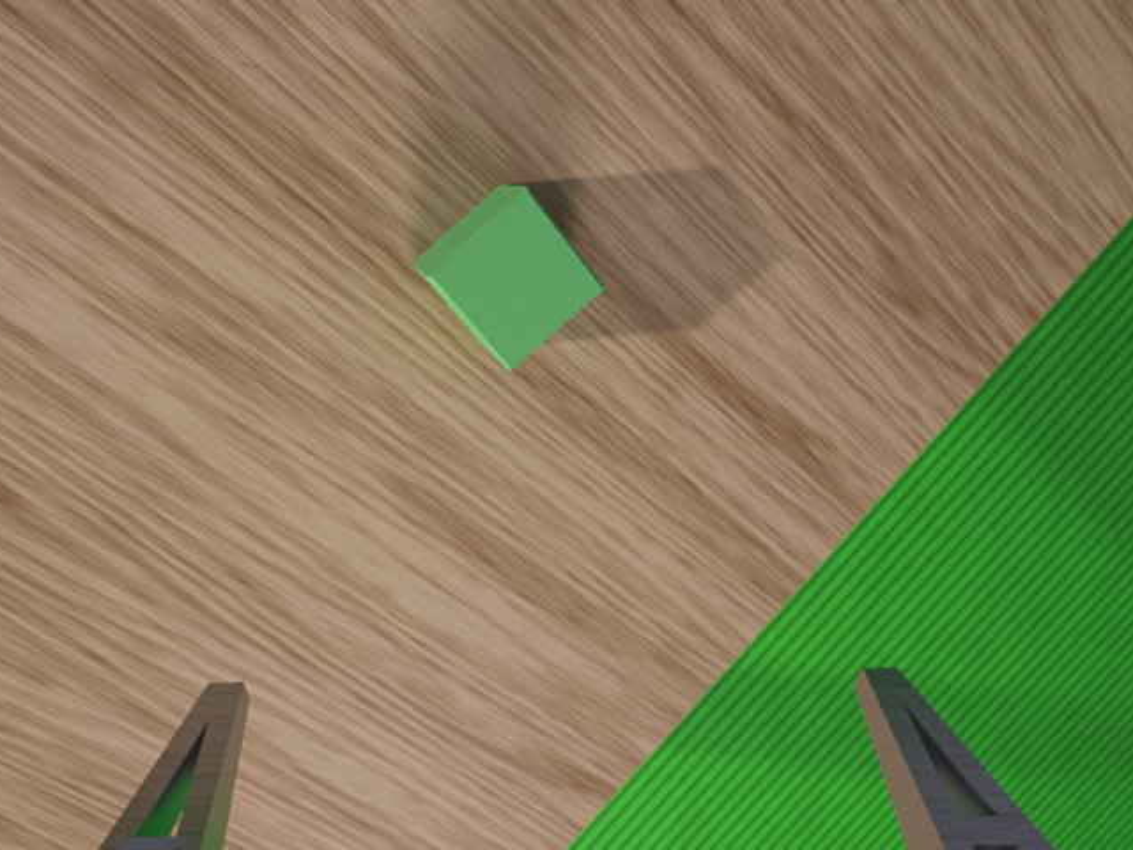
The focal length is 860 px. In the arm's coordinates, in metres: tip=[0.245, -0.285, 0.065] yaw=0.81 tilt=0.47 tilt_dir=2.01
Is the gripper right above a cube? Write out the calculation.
Cube: at (508, 273)
Spot straight below the gripper: (423, 413)
Error right in the picture: about 0.020 m
Error up in the picture: about 0.048 m
Picture right, in the arm's axes = (cos(yaw), sin(yaw)) = (cos(0.81), sin(0.81)) = (0.689, 0.724)
Picture up, in the arm's axes = (-sin(yaw), cos(yaw)) = (-0.724, 0.689)
Move = error right * picture right + error up * picture up = 0.020 * (0.689, 0.724) + 0.048 * (-0.724, 0.689) = (-0.021, 0.048) m
Goal = tip + move = (0.245, -0.285) + (-0.021, 0.048) = (0.224, -0.237) m
Distance to move = sqrt((-0.021)^2 + 0.048^2) = 0.052 m
Lined up (within 0.02 m)? 0.052 >= 0.02, so no
